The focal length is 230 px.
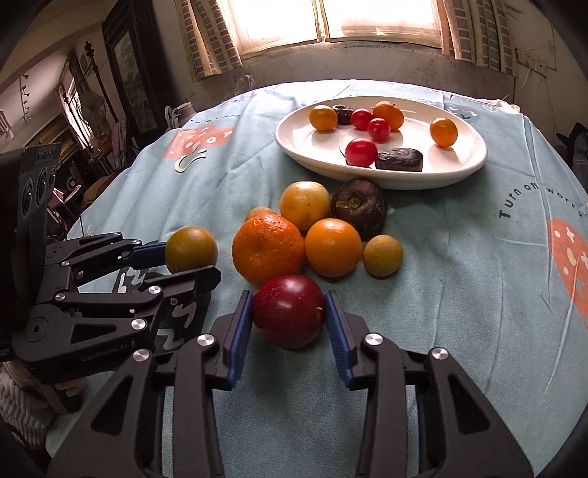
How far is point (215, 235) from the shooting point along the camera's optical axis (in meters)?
0.19

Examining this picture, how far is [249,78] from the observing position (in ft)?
3.17

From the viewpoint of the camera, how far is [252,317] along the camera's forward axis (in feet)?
0.36

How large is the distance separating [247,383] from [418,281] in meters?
0.12

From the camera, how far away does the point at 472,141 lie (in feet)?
0.60

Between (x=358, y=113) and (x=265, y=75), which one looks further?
(x=265, y=75)

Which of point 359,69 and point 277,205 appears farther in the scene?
point 359,69

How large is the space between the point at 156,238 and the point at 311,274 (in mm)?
168

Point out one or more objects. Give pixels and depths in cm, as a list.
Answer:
- yellow fruit (305, 204): 15.2 cm
- dark red plum (289, 311): 10.2 cm
- smaller orange (333, 247): 12.7 cm

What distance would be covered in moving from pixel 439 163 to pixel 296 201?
167mm

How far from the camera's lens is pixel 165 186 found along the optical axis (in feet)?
0.90

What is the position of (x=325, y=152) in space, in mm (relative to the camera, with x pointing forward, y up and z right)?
(243, 101, 39)

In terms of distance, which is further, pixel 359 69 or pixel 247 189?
pixel 359 69

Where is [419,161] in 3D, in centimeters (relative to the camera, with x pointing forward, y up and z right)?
(16.2, 6.7, 10.9)

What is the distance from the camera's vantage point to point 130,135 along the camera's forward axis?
1.41m

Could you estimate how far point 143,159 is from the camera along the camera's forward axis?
364 millimetres

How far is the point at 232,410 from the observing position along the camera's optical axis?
3.76 inches

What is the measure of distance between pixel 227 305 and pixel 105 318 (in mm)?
84
